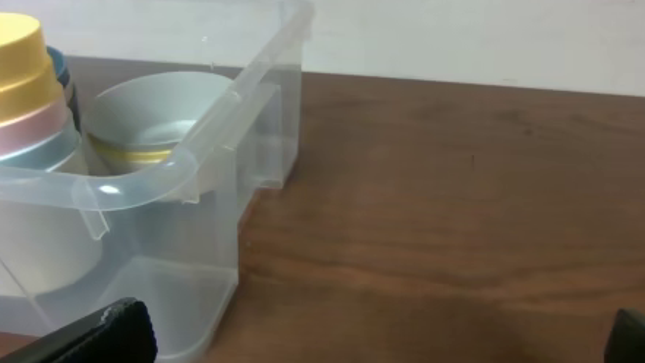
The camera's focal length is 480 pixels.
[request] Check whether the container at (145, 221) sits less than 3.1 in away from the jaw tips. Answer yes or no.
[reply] No
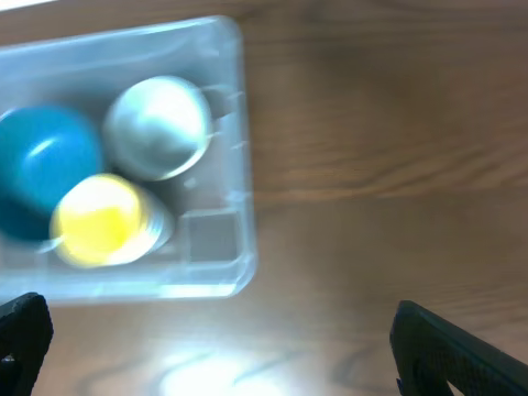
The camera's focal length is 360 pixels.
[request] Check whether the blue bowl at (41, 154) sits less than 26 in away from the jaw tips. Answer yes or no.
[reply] Yes
